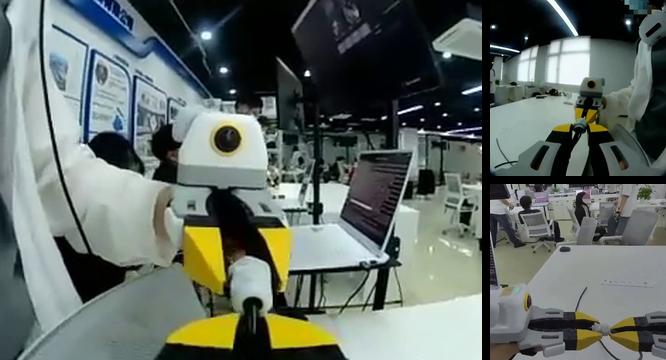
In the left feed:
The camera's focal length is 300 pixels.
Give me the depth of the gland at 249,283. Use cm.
12.8 centimeters.
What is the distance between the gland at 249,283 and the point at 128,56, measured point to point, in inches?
114.4 inches.
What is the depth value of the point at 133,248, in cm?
32.6 centimeters.
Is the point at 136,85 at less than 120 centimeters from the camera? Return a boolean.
False
